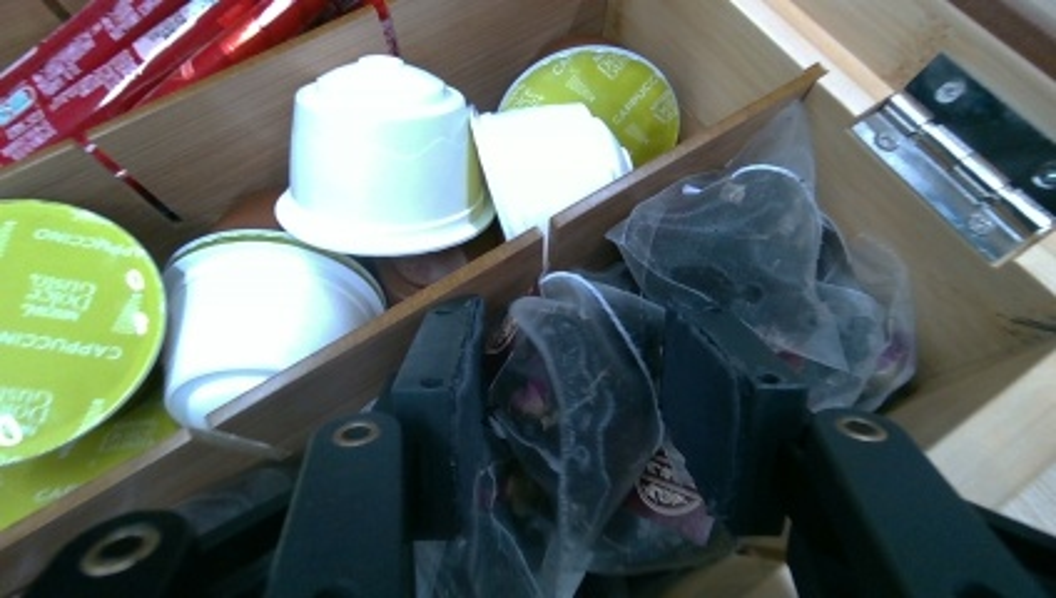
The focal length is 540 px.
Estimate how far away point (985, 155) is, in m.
0.11
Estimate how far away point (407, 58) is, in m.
0.14
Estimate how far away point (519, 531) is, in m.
0.08
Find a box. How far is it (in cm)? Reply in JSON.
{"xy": [750, 56], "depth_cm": 12.5}
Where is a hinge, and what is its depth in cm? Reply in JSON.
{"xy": [965, 153], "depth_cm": 10.7}
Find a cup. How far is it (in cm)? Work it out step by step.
Pixel: (387, 198)
Edge pixels: (386, 56), (386, 255)
Apparent size = 255 - 56 = 199 px
Real size ≈ 4.5 cm
Depth = focal length × real size / apparent size = 540 × 4.5 / 199 = 12.2 cm
